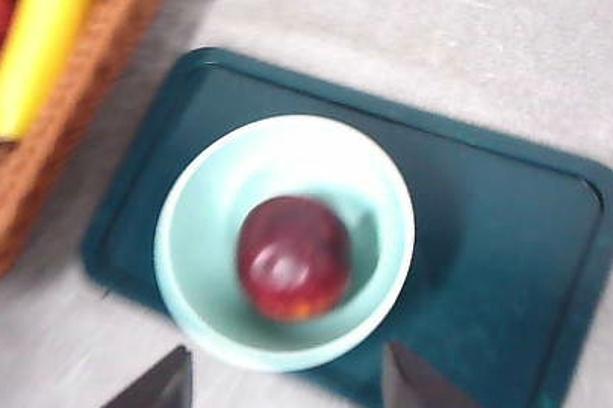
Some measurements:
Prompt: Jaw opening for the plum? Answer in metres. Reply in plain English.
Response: I'd estimate 0.053 metres.

